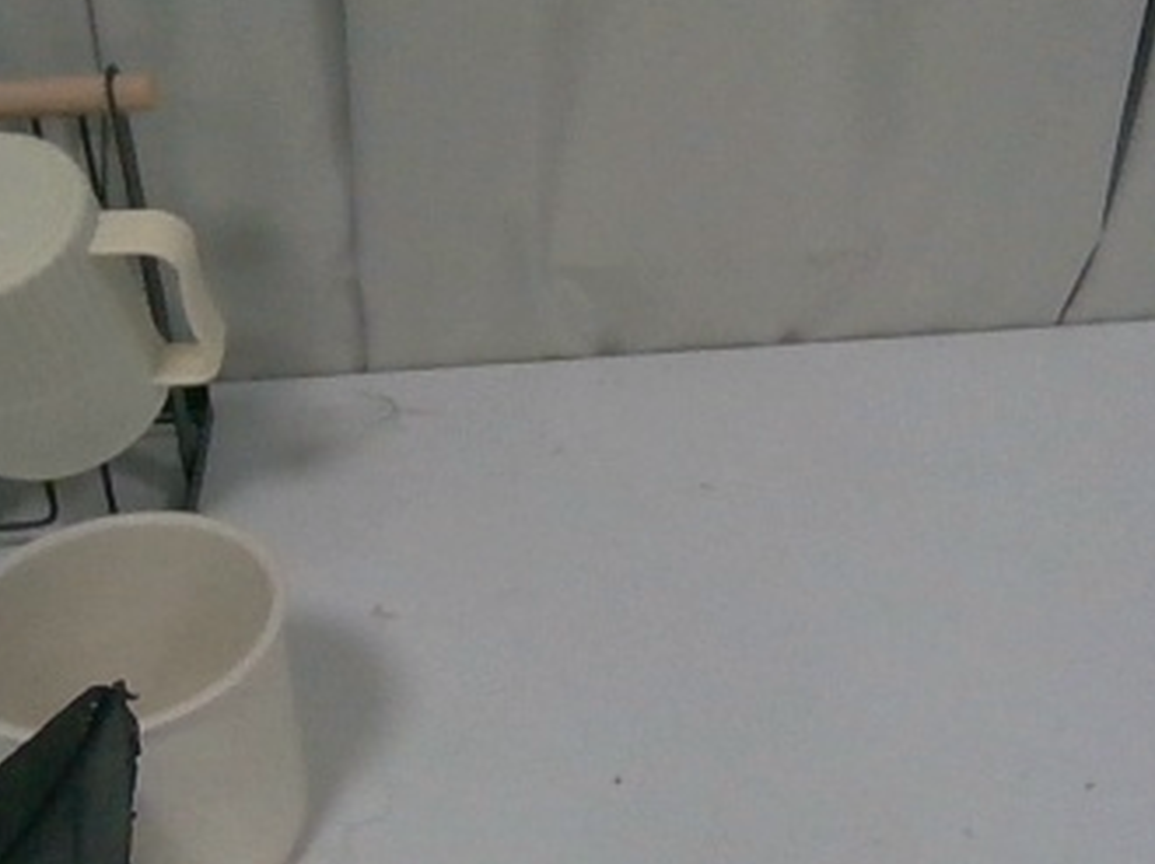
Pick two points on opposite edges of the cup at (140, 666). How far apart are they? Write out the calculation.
Actual span: about 11.4 cm
Edges: (23, 547), (300, 830)
Span in the image = sqrt((300 - 23)^2 + (830 - 547)^2) = 396 px
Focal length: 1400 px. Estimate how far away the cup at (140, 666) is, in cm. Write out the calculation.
Depth = focal length * actual span / span in the image = 1400 * 11.4 / 396 = 40.3 cm
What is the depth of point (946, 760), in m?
0.44
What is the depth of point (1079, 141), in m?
0.61
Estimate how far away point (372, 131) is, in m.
0.57
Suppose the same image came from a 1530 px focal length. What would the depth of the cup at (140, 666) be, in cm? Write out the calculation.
Depth = focal length * actual span / span in the image = 1530 * 11.4 / 396 = 44.0 cm
